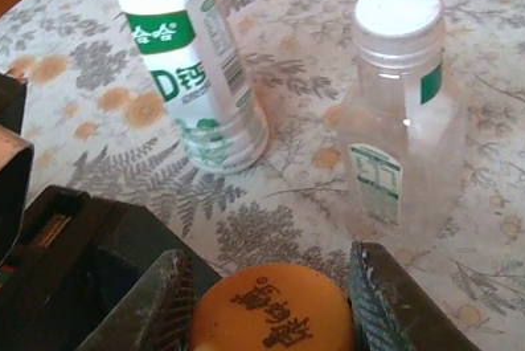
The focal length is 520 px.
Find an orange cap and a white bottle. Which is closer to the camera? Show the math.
Orange cap: pixel (270, 322), depth: about 8.7 cm
White bottle: pixel (189, 70), depth: about 30.9 cm
Depths: 8.7 < 30.9
Closer to the camera: orange cap
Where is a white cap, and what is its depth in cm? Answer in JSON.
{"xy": [400, 12], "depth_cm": 22.0}
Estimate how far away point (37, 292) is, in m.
0.129
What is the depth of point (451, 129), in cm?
26.5
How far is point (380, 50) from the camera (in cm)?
22.2
